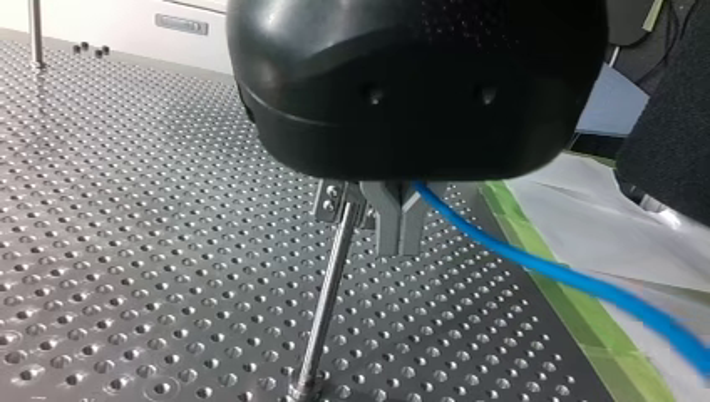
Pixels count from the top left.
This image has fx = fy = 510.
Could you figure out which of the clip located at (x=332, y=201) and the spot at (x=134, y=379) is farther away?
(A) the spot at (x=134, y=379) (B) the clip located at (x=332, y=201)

(A)

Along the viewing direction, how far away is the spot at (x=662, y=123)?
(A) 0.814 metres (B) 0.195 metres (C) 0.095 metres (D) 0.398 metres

(A)

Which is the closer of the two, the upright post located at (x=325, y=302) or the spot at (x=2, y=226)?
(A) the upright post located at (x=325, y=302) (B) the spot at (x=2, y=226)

(A)

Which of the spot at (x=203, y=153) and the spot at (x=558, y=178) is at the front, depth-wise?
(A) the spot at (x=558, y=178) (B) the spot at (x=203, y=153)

(B)

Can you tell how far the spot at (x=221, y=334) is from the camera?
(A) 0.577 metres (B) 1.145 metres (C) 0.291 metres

(C)

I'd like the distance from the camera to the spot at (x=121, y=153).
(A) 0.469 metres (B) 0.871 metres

(A)

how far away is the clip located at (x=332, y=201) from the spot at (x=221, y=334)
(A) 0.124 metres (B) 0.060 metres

(A)

